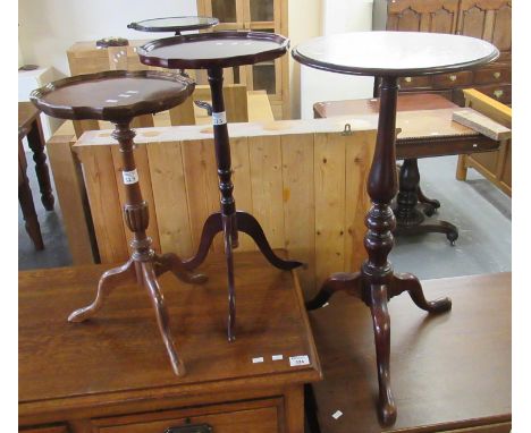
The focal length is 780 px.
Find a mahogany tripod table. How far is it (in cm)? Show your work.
Location: (384, 164)
Edge pixels: (380, 419), (394, 32)
Apparent span = √((394 − 380)² + (419 − 32)²) = 387 px
True span ≈ 79.4 cm
Distance from the camera = focal length × true span ÷ apparent span = 780 × 79.4 ÷ 387 = 160.0 cm
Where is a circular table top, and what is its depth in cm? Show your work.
Location: (394, 52)
Edge pixels: (292, 52), (498, 52)
Apparent span = 498 − 292 = 206 px
True span ≈ 40.2 cm
Distance from the camera = focal length × true span ÷ apparent span = 780 × 40.2 ÷ 206 = 152.2 cm
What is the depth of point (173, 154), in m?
1.770
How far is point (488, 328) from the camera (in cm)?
180.7
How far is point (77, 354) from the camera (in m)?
1.596
